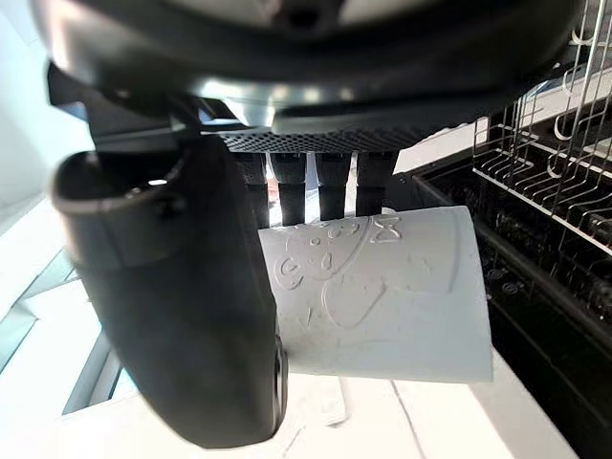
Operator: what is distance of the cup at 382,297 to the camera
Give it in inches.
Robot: 3.9
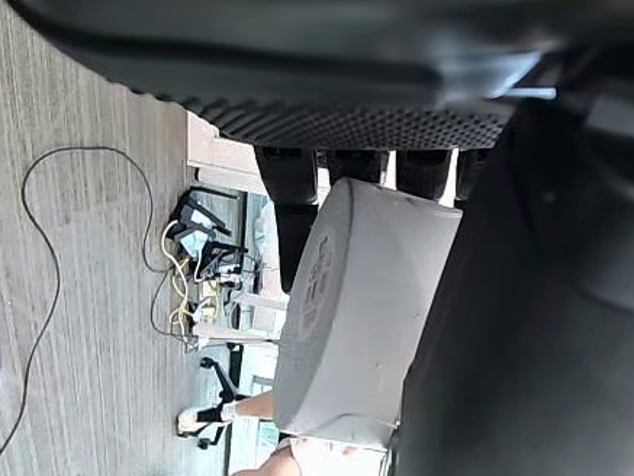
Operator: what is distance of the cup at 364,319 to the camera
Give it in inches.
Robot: 3.3
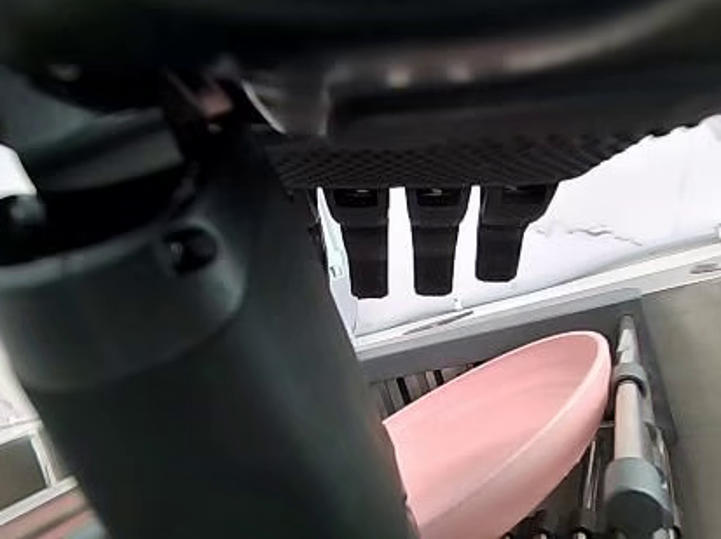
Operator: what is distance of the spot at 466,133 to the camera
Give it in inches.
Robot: 2.4
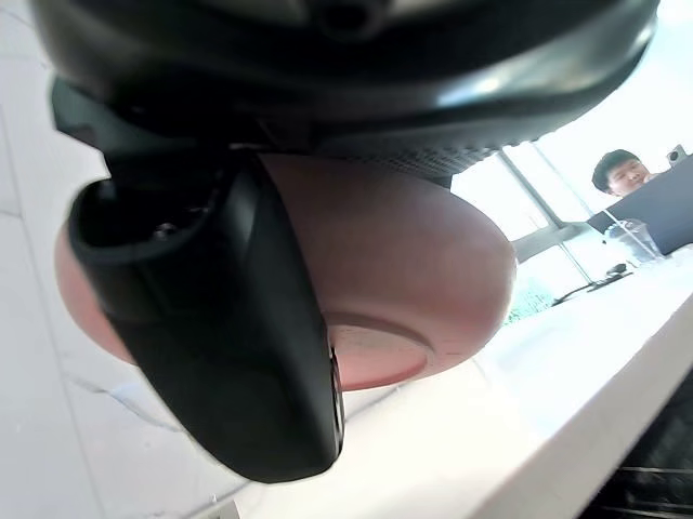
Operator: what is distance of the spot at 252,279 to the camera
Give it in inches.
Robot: 2.0
